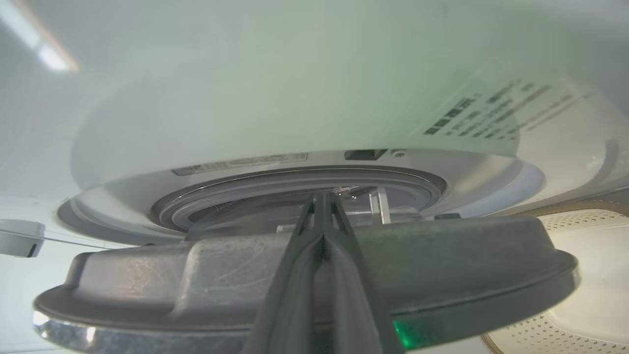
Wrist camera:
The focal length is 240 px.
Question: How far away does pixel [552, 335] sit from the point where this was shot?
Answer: roughly 360mm

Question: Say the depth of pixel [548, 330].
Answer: roughly 364mm

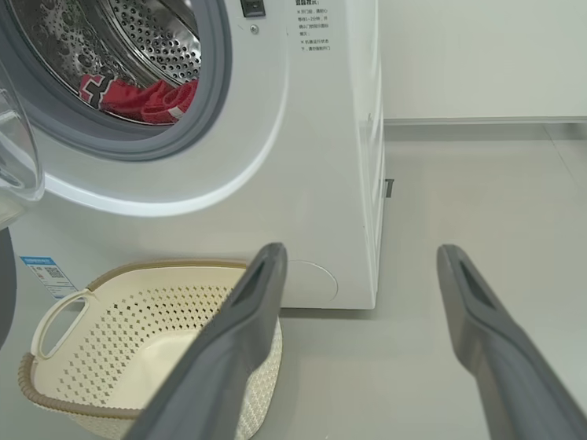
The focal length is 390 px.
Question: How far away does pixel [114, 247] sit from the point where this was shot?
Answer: roughly 594mm

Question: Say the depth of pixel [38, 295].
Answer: roughly 786mm

